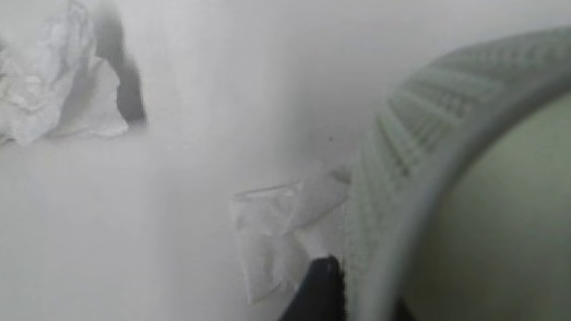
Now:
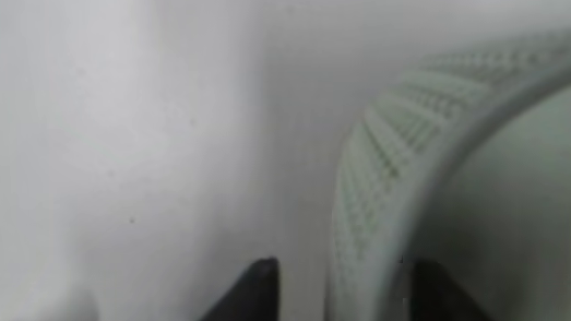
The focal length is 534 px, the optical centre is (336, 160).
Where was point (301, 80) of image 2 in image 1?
out of view
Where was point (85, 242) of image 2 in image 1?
out of view
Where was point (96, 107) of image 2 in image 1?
out of view
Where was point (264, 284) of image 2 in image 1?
on the gripper
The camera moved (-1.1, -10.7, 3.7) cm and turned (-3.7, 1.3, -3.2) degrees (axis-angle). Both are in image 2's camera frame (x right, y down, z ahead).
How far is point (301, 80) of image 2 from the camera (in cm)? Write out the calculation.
Same point in image 1: out of view, so can't triangulate
Depth: about 13.6 cm
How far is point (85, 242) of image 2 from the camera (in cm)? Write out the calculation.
Same point in image 1: out of view, so can't triangulate
Depth: about 13.8 cm
